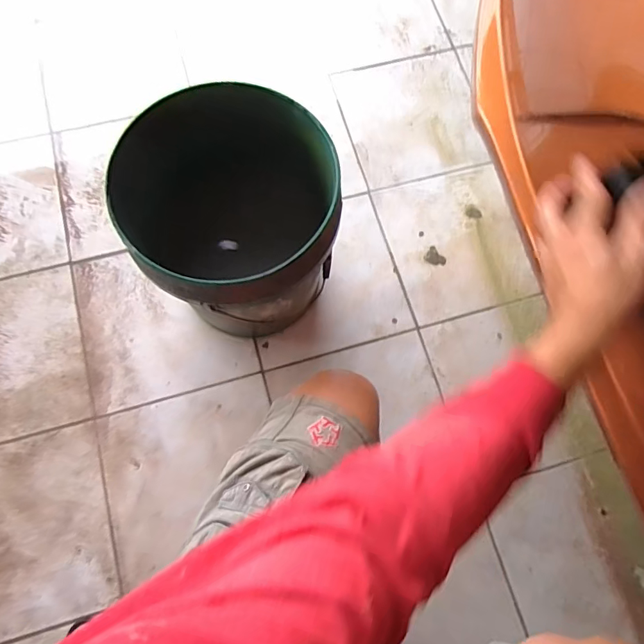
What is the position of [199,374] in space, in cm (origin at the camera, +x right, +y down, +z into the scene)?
(-22.3, 9.5, 84.0)

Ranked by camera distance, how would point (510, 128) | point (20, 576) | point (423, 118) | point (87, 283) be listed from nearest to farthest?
point (510, 128) → point (20, 576) → point (87, 283) → point (423, 118)

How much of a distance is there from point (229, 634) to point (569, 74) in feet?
2.101

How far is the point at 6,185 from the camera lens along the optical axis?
0.961 m

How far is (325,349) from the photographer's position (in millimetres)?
862

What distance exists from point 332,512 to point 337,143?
83.7 centimetres

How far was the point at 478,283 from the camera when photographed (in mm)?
910

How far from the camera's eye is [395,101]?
102.7 centimetres

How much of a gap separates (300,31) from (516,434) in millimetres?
1078

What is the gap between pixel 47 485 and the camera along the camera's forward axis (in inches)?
31.40

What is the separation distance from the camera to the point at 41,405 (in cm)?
82.6

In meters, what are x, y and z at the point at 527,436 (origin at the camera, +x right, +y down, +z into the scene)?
(0.152, 0.084, 0.342)

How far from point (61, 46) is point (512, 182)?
105.7 centimetres

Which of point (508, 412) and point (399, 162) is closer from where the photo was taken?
point (508, 412)

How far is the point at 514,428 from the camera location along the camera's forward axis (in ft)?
1.110

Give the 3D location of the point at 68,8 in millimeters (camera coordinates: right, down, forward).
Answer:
(-585, -724, 1068)

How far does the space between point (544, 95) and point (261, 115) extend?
0.389 meters

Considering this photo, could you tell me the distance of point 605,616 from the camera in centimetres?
73.8

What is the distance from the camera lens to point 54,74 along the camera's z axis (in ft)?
3.371

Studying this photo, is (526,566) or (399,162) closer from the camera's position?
(526,566)

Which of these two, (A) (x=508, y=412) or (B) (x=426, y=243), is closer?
(A) (x=508, y=412)

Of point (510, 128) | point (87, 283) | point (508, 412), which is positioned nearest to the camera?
point (508, 412)

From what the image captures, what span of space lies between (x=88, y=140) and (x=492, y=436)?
3.291 feet
